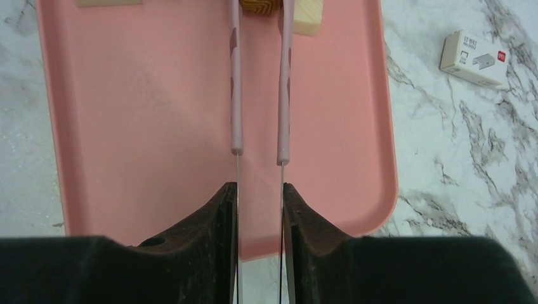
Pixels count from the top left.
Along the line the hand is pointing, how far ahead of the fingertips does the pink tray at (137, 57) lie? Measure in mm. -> 77 millimeters.
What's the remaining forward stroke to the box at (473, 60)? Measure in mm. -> 122 millimeters ahead.
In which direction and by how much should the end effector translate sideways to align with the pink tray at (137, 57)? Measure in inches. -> Roughly 3.1 inches left for the pink tray at (137, 57).
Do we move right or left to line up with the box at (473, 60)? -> Pretty sure it's right.
